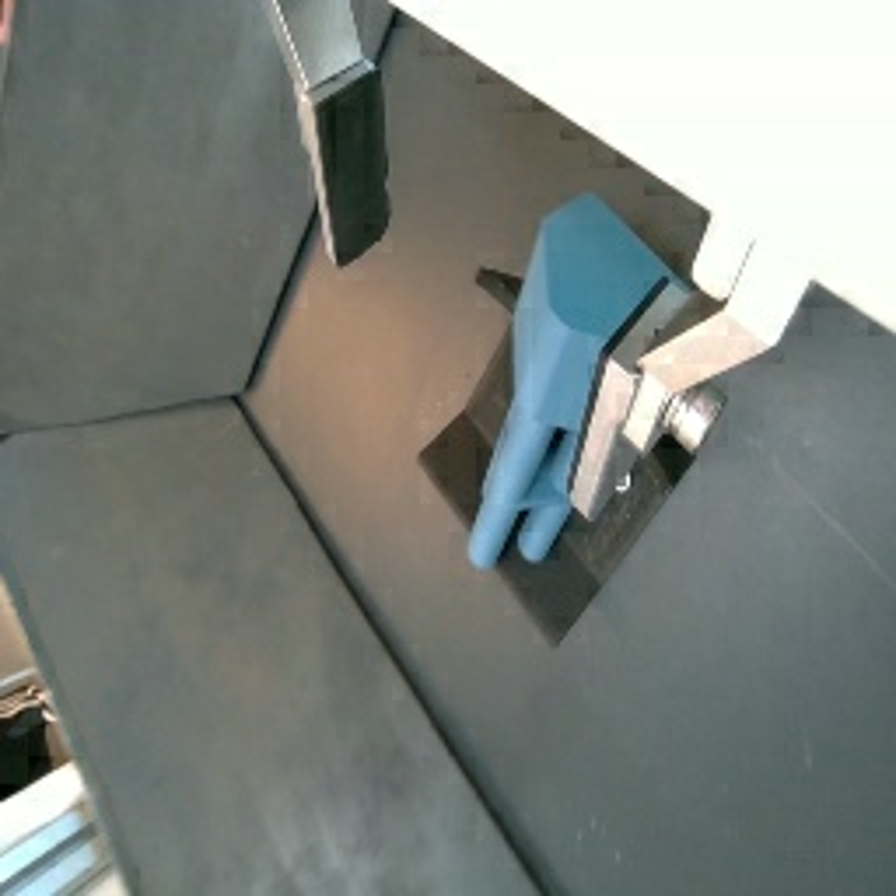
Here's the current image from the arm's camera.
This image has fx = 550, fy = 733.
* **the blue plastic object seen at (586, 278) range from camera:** 203 millimeters
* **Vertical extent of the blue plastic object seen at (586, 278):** 133 millimeters
